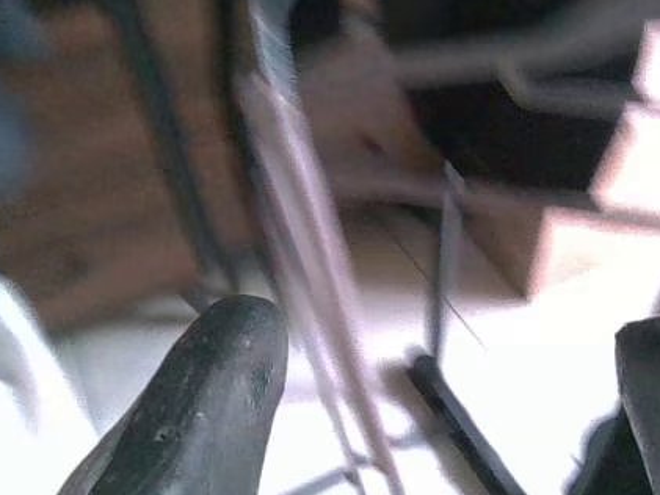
Prompt: Seen from the camera, which is farther off, the spot at column 232, row 351 or the spot at column 76, row 279?
A. the spot at column 232, row 351
B. the spot at column 76, row 279
Response: B. the spot at column 76, row 279

Prompt: Seen from the camera, which is farther off, the spot at column 160, row 229 or the spot at column 262, row 370?
A. the spot at column 160, row 229
B. the spot at column 262, row 370
Response: A. the spot at column 160, row 229

Prompt: Seen from the camera, which is farther off, the spot at column 275, row 321 or the spot at column 551, row 270?
A. the spot at column 551, row 270
B. the spot at column 275, row 321
Response: A. the spot at column 551, row 270

Prompt: Tell me the distance between the spot at column 551, row 270 and the spot at column 262, row 370.
A. 96.1 centimeters
B. 31.4 centimeters
C. 54.9 centimeters
Response: A. 96.1 centimeters

Prompt: Give me the direct distance from the spot at column 275, row 321 to the spot at column 232, row 351.
A. 5.9 centimeters
B. 1.9 centimeters
C. 3.4 centimeters
Response: B. 1.9 centimeters

